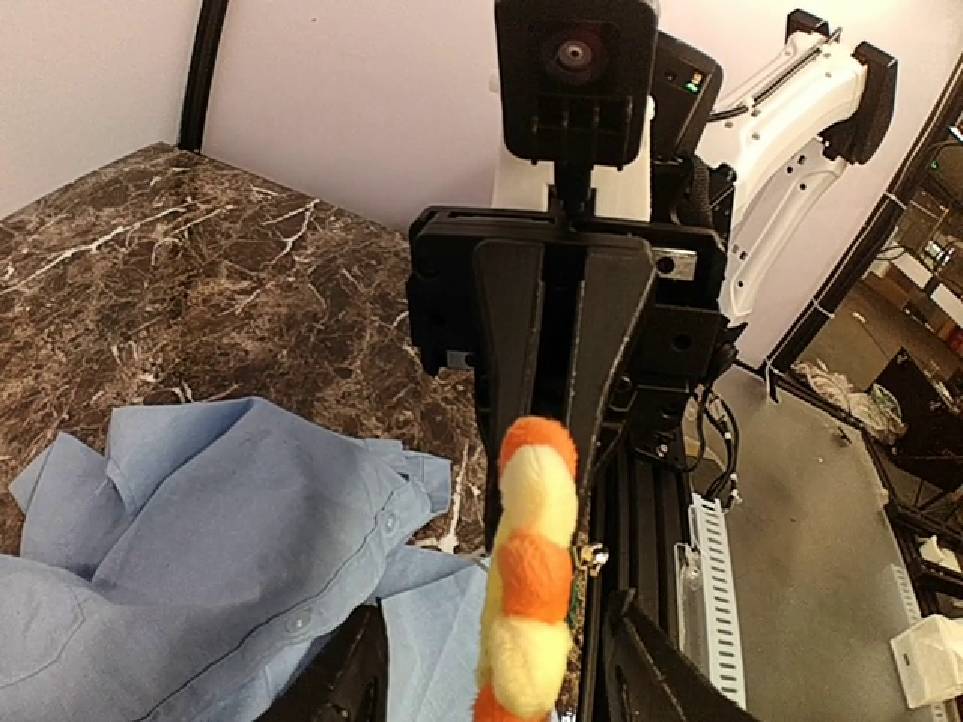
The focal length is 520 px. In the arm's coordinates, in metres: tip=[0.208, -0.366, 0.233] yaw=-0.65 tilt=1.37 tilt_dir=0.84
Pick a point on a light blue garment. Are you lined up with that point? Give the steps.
Light blue garment: pixel (191, 560)
Where the gripper would land, going straight down: (486, 632)
Error right in the image ≈ -0.094 m
Error up in the image ≈ 0.063 m
Image right, in the arm's axes = (cos(yaw), sin(yaw)) = (cos(-0.65), sin(-0.65)) = (0.796, -0.605)
Image up, in the arm's axes = (-sin(yaw), cos(yaw)) = (0.605, 0.796)
Move = error right × image right + error up × image up = -0.094 × (0.796, -0.605) + 0.063 × (0.605, 0.796) = (-0.037, 0.107) m
Goal = tip + move = (0.208, -0.366) + (-0.037, 0.107) = (0.171, -0.259) m
Length of the move = √((-0.037)² + 0.107²) = 0.113 m
Lined up (within 0.02 m)? 0.113 ≥ 0.02, so no
